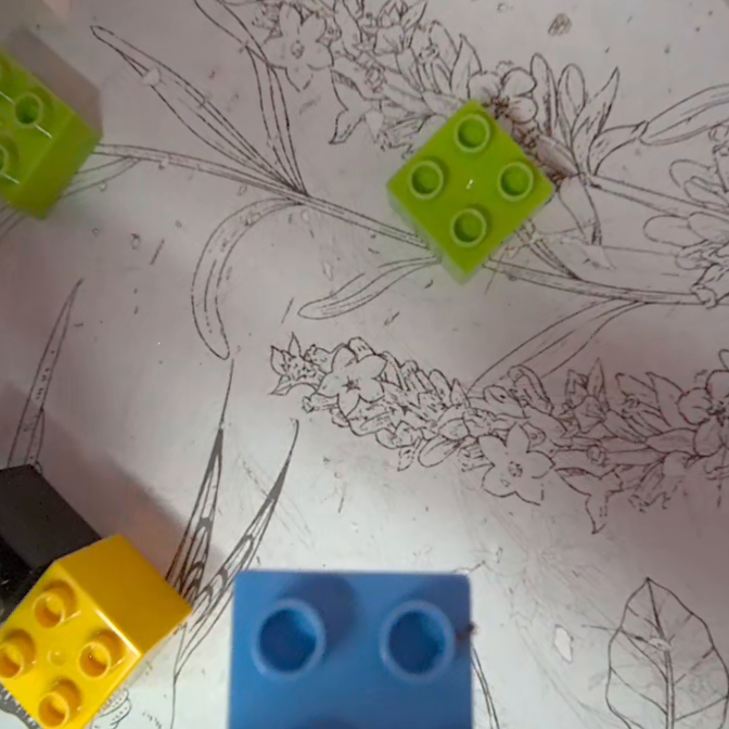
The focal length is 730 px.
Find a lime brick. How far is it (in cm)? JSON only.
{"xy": [470, 187], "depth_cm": 19.0}
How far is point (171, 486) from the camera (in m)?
0.220
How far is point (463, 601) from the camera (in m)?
0.093
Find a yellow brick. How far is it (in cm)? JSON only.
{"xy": [101, 606], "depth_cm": 18.2}
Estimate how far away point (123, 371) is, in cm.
22.2
